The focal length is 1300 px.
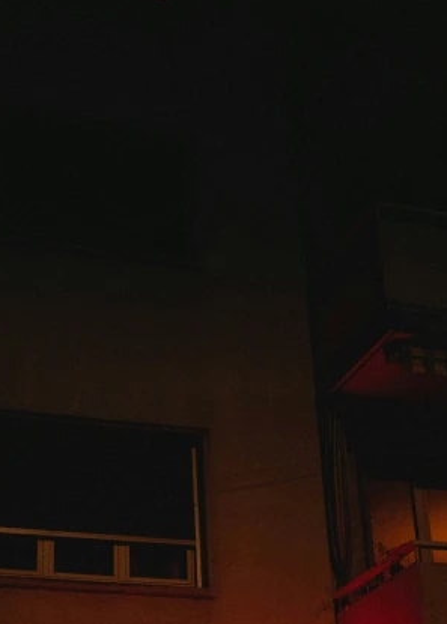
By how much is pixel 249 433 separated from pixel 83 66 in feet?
16.5

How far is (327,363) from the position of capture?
15114 mm

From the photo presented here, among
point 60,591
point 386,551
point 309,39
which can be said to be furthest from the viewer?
point 309,39

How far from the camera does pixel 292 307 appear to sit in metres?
15.0

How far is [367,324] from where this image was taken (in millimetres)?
14349

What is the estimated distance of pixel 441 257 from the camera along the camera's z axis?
14.7m

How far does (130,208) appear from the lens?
15.3 metres

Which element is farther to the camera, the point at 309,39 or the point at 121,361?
the point at 309,39

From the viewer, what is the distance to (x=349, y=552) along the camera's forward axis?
13.8 meters

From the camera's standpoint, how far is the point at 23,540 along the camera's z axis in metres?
12.5

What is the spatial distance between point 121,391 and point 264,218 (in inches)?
126

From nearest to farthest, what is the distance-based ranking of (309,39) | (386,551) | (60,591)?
1. (60,591)
2. (386,551)
3. (309,39)

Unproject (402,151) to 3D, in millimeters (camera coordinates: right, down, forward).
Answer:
(2379, -2140, 17160)

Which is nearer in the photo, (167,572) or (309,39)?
(167,572)

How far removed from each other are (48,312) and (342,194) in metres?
5.14

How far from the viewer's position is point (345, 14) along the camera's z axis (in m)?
17.6

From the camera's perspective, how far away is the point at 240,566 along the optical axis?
42.7 feet

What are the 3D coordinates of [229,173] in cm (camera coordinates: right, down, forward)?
(7, -168, 1574)

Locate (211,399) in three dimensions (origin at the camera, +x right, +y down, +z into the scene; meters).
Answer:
(-0.13, 0.94, 13.93)

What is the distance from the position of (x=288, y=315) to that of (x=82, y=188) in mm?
2815

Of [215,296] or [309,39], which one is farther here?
[309,39]

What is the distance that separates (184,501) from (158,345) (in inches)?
68.7

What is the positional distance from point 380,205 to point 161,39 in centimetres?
376
